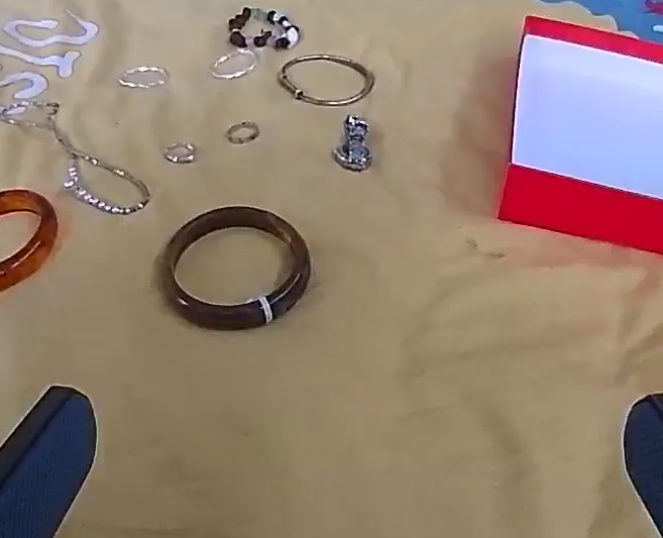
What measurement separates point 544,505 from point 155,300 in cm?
19.9

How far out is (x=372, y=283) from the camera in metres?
0.31

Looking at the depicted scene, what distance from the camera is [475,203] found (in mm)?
346

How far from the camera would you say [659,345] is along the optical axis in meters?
0.27

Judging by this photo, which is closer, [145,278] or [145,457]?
[145,457]

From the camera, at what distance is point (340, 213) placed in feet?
1.13

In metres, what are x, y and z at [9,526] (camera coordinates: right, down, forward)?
(-0.045, 0.036, 0.073)

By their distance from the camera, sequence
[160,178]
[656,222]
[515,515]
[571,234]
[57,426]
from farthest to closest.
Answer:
[160,178] > [571,234] > [656,222] > [515,515] > [57,426]

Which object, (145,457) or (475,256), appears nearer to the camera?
(145,457)

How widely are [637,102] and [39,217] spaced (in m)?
0.42

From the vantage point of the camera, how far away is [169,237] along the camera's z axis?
0.33m

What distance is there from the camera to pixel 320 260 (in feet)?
1.04

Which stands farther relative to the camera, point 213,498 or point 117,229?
point 117,229

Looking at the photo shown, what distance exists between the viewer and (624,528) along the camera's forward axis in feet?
0.70

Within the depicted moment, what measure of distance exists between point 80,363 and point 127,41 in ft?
1.10

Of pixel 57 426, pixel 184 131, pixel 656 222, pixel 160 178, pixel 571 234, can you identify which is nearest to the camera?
pixel 57 426

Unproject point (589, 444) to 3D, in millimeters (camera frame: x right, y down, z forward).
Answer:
(107, 75, 238)

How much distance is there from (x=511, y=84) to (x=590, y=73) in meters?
0.07

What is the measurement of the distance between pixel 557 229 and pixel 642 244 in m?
0.05

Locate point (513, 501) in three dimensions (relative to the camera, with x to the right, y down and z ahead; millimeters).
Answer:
(70, 92, 225)

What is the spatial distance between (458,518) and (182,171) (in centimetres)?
25.5

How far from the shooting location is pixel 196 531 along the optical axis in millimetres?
218

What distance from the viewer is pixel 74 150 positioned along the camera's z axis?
1.247ft
